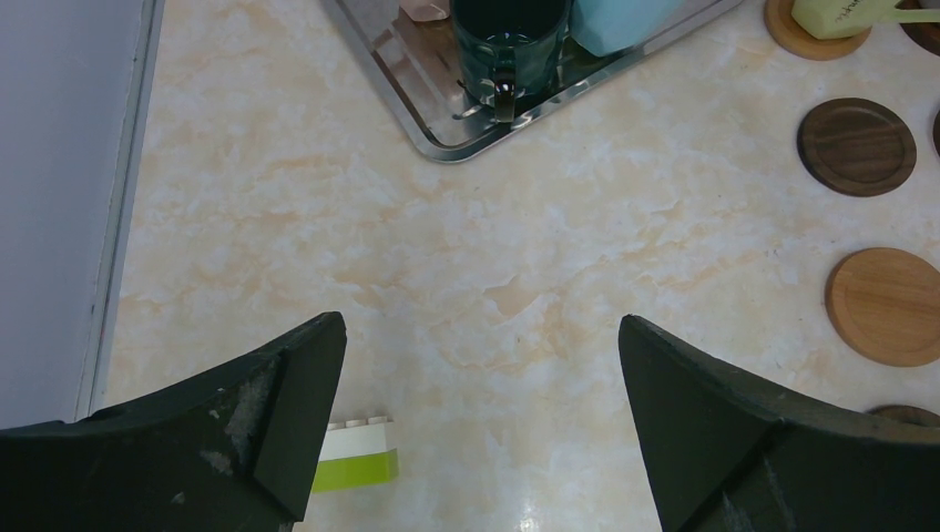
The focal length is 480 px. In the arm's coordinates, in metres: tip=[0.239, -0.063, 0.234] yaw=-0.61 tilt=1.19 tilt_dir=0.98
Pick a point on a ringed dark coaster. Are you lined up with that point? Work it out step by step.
Ringed dark coaster: pixel (856, 146)
Where the gripper would land if it went straight down: (493, 383)
Error right in the image ≈ 0.301 m
Error up in the image ≈ 0.187 m
Image right, in the arm's axes = (cos(yaw), sin(yaw)) = (cos(-0.61), sin(-0.61)) = (0.820, -0.573)
Image up, in the arm's axes = (-sin(yaw), cos(yaw)) = (0.573, 0.820)
Move = error right × image right + error up × image up = 0.301 × (0.820, -0.573) + 0.187 × (0.573, 0.820) = (0.354, -0.019) m
Target = tip + move = (0.239, -0.063) + (0.354, -0.019) = (0.593, -0.082) m
Length of the move = √(0.354² + (-0.019)²) = 0.355 m
Lined up (within 0.02 m)? 0.355 ≥ 0.02, so no
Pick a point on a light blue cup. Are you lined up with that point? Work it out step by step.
Light blue cup: pixel (612, 22)
Where the gripper would land if it went straight down: (493, 383)
Error right in the image ≈ 0.098 m
Error up in the image ≈ 0.271 m
Image right, in the arm's axes = (cos(yaw), sin(yaw)) = (cos(-0.61), sin(-0.61)) = (0.820, -0.573)
Image up, in the arm's axes = (-sin(yaw), cos(yaw)) = (0.573, 0.820)
Move = error right × image right + error up × image up = 0.098 × (0.820, -0.573) + 0.271 × (0.573, 0.820) = (0.236, 0.166) m
Target = tip + move = (0.239, -0.063) + (0.236, 0.166) = (0.475, 0.103) m
Length of the move = √(0.236² + 0.166²) = 0.289 m
Lined up (within 0.02 m)? 0.289 ≥ 0.02, so no
